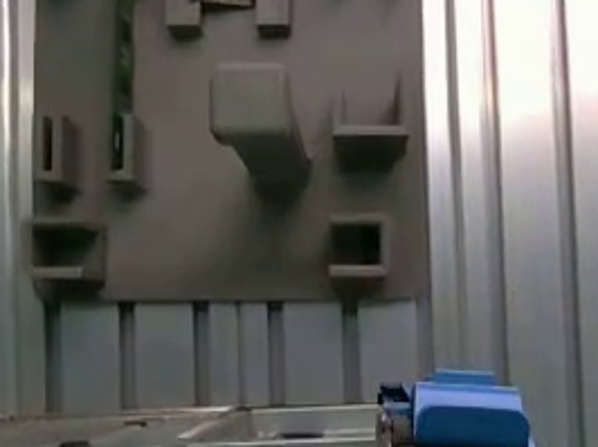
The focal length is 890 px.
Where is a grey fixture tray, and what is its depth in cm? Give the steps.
Location: (230, 46)
Endpoints: (37, 102), (422, 93)
Apparent span = sqrt((422 - 37)^2 + (102 - 93)^2) = 385 px
Physical span ≈ 20.3 cm
Depth = focal length * physical span / apparent span = 890 * 20.3 / 385 = 46.9 cm
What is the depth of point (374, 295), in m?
0.472
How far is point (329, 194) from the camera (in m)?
0.471
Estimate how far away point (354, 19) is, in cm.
47.5
